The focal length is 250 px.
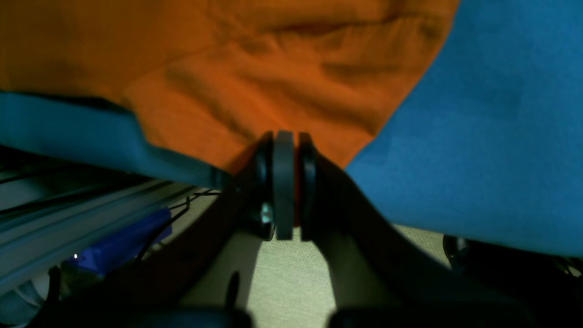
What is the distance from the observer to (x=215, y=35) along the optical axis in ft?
0.47

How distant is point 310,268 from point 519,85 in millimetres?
986

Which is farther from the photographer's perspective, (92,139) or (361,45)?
(92,139)

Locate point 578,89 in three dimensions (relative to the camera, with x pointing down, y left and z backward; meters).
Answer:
(-0.035, -0.135, -0.115)

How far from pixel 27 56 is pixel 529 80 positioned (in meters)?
0.30

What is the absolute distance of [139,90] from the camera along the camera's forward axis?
15.9cm

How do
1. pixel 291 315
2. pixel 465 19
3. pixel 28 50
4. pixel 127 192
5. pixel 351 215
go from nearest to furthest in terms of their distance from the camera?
1. pixel 351 215
2. pixel 465 19
3. pixel 28 50
4. pixel 127 192
5. pixel 291 315

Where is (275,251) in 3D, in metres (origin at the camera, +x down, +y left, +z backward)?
(0.354, 0.066, -1.015)

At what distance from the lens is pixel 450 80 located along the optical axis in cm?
12.5

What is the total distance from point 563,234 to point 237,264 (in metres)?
0.17

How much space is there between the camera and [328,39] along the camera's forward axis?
0.13 meters

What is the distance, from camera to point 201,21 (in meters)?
0.14

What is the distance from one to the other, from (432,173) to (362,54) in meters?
0.07

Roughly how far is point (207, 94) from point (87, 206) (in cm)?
26.4

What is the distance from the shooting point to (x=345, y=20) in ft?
0.42

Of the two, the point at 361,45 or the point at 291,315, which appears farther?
the point at 291,315

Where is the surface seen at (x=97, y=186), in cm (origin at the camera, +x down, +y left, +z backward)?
(3.0, 25.8, -33.3)

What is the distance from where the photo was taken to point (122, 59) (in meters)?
0.16

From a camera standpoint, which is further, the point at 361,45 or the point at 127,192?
the point at 127,192

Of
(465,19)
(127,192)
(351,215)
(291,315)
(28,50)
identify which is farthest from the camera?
(291,315)

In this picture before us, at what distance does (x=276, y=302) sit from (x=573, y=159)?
1120mm

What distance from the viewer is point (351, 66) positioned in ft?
0.44

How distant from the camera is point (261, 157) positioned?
97 mm
